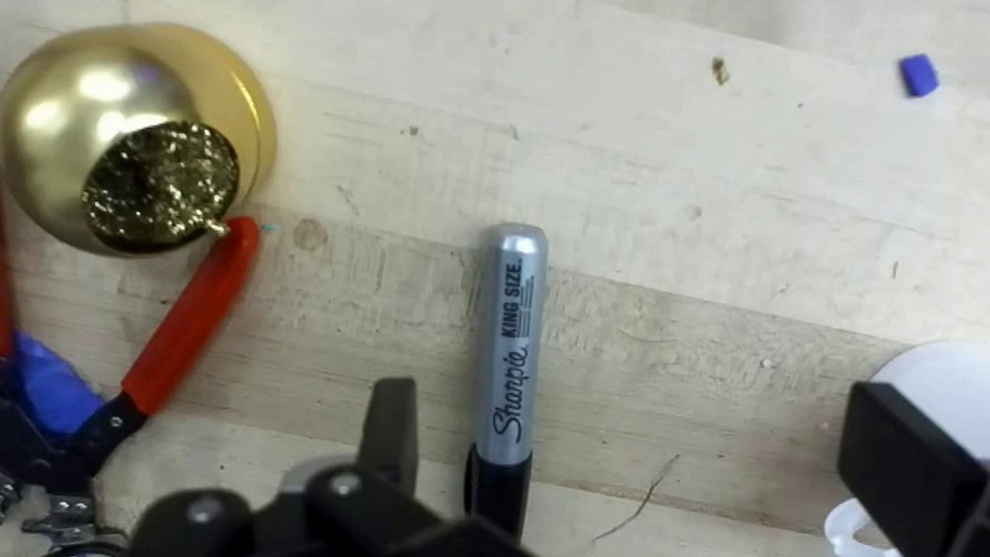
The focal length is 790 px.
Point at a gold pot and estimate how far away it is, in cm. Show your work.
Location: (135, 131)
Edge pixels: (135, 25), (135, 253)
Size in the image = 253 - 25 = 228 px
Physical size ≈ 6.5 cm
Depth = focal length · physical size / size in the image = 790 · 6.5 / 228 = 22.5 cm
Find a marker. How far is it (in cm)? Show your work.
Location: (514, 241)
Edge pixels: (479, 378), (536, 382)
Size in the image = √((536 - 479)² + (382 - 378)²) = 57 px
Physical size ≈ 2.1 cm
Depth = focal length · physical size / size in the image = 790 · 2.1 / 57 = 29.1 cm
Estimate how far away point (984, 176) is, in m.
0.278
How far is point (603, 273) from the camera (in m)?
0.293
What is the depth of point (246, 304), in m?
0.298
